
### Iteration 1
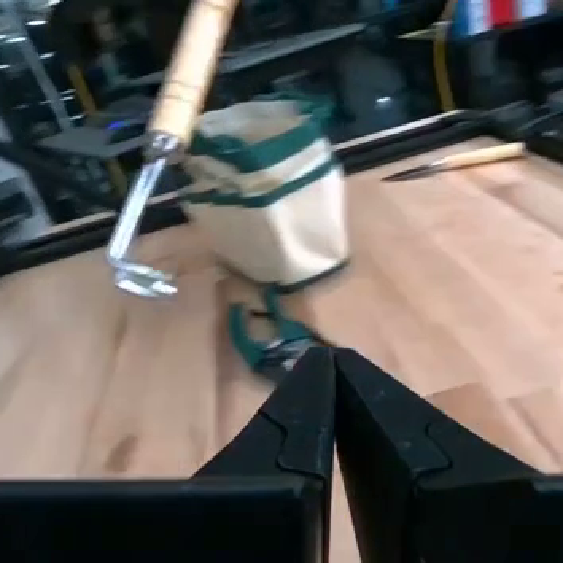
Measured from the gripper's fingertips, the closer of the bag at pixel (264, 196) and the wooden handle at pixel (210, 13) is the wooden handle.

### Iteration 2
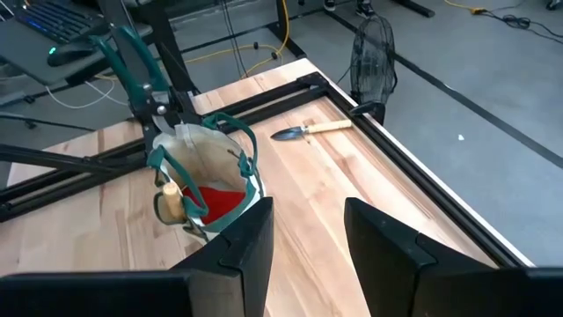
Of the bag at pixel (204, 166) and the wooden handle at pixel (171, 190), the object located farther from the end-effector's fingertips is the bag.
